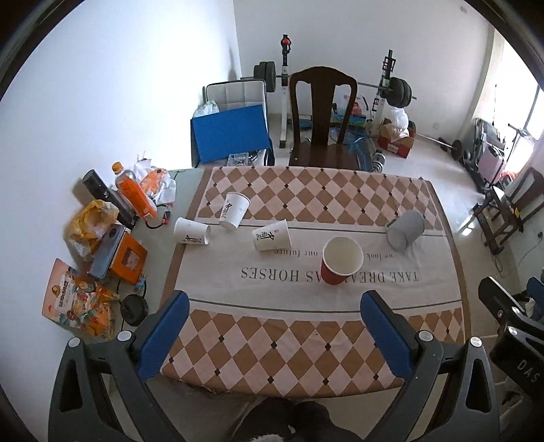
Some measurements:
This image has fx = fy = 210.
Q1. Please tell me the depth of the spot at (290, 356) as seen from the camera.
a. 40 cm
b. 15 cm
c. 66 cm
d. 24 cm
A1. a.

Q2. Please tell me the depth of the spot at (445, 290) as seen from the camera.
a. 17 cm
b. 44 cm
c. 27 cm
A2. b.

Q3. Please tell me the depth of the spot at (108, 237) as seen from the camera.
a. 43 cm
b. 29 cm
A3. a.

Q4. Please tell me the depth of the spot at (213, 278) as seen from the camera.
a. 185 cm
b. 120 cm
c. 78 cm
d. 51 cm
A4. d.

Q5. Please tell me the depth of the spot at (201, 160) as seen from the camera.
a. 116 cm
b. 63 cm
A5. a.

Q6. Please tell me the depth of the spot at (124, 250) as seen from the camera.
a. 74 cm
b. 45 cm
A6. b.

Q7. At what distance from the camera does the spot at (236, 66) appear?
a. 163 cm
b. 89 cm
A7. a.

